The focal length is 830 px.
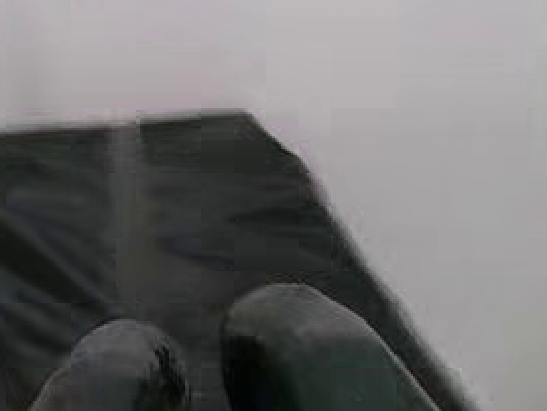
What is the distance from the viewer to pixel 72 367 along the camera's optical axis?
0.263ft

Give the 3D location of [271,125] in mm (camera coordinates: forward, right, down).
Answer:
(553, -3, -52)

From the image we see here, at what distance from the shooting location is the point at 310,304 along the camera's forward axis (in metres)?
0.089

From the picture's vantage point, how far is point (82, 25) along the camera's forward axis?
0.522 m

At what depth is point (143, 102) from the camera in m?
0.540

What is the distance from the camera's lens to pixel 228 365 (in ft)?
0.313

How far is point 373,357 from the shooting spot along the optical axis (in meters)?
0.077

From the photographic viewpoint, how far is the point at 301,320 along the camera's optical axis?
8.4cm

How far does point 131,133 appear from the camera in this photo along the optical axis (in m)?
0.527

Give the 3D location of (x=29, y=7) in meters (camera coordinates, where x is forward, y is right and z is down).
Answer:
(0.515, -0.155, -0.126)

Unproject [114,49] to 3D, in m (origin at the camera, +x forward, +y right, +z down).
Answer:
(0.529, -0.103, -0.100)

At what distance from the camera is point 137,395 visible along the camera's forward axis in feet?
0.241
